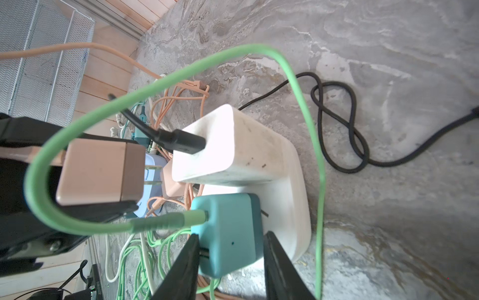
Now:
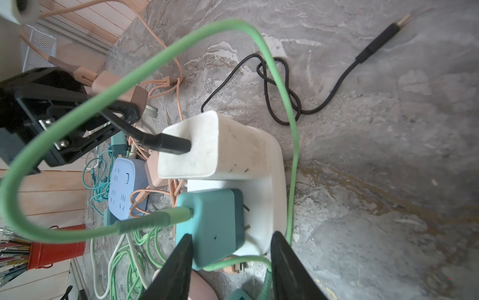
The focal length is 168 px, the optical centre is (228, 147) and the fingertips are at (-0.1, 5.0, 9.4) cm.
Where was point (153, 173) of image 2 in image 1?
[168, 180]
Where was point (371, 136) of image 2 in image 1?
[477, 225]
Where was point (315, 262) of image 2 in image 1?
out of view
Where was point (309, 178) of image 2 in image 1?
[366, 248]
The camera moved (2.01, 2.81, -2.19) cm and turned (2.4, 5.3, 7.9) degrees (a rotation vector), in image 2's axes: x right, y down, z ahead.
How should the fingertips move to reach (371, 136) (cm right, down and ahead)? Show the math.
In image 1: (477, 225)
Lens distortion: small
Corrected for the turn = (477, 225) rotated by (-2.4, -5.3, -7.9) degrees = (444, 193)
Shift in x = 444 - 371 = 73 px
Pixels from centre = 444 - 228 = 216 px
Depth = (focal length * move right - pixels from centre * move ahead) / shift = (168 * 2.01 - 216 * (-2.19)) / 73 = (337.68 - (-473.04)) / 73 = 810.72 / 73 = 11.1 cm
Right of the camera = (x - centre x) * depth / focal length = (371 - 228) * 11.1 / 168 = 9.4 cm
Down from the camera = (y - centre y) * depth / focal length = (136 - 147) * 11.1 / 168 = -0.7 cm
Offset = (right, down, depth) - fingertips = (9.4, -0.7, 11.1) - (-0.1, 5.0, 9.4) = (9.5, -5.7, 1.7) cm
Between the fingers? no
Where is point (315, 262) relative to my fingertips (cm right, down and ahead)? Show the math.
In image 1: out of view, so can't triangulate
Depth ≈ 12.1 cm
Right of the camera ≈ 6.3 cm
Down from the camera ≈ 7.8 cm
Offset = (right, down, depth) - fingertips = (6.3, 7.8, 12.1) - (-0.1, 5.0, 9.4) = (6.4, 2.8, 2.7) cm
Between the fingers? no
